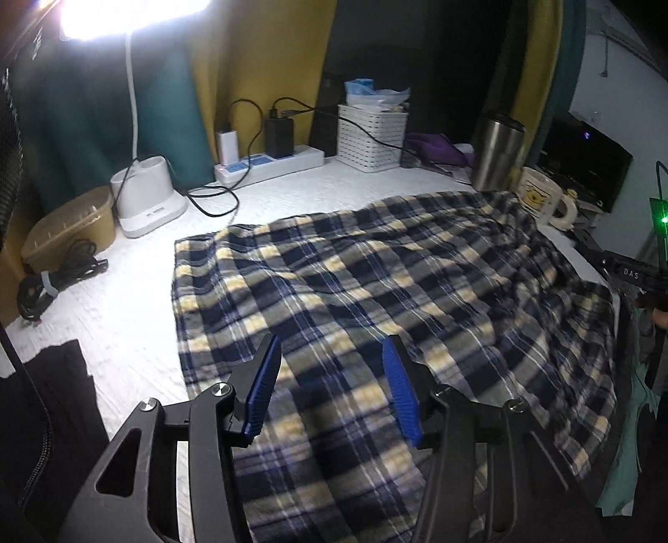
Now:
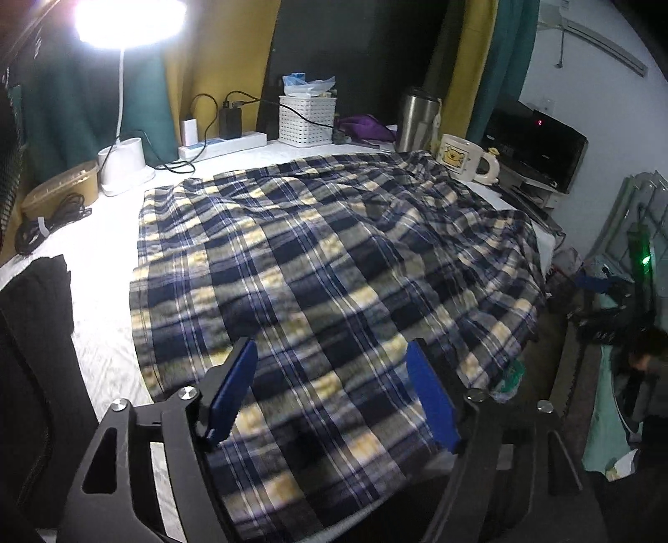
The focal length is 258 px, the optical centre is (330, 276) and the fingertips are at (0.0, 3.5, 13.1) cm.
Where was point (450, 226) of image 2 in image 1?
[552, 320]
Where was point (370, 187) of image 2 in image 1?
[469, 258]
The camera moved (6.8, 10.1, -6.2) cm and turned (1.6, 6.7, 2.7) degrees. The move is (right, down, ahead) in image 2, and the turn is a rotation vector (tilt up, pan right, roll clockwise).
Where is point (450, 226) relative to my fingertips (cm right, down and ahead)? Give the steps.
In image 1: (552, 320)
Lens distortion: too large to triangulate
Estimated depth ~ 27.5 cm
Right of the camera ~ 14.0 cm
Down from the camera ~ -5.9 cm
Offset = (right, down, depth) - fingertips = (14.0, -5.9, 27.5) - (0.0, 3.5, 13.1) = (14.0, -9.4, 14.4) cm
Between the fingers? no
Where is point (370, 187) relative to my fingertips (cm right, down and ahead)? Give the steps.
In image 1: (469, 258)
Lens distortion: large, but it has little effect on this depth
Corrected for the turn = (469, 258) rotated by (-1.6, -6.7, -2.7) degrees = (431, 261)
Disparity in y = 261 - 187 = 74 px
Pixels from centre = 261 - 276 = -15 px
Depth = (focal length * move down - pixels from centre * move ahead) / disparity = (258 * 10.1 - (-15) * (-6.2)) / 74 = (2605.8 - 93) / 74 = 2512.8 / 74 = 34.0 cm
Right of the camera ~ 5.5 cm
Down from the camera ~ -12.3 cm
Offset = (right, down, depth) - fingertips = (5.5, -12.3, 34.0) - (0.0, 3.5, 13.1) = (5.5, -15.8, 20.9) cm
Between the fingers? no
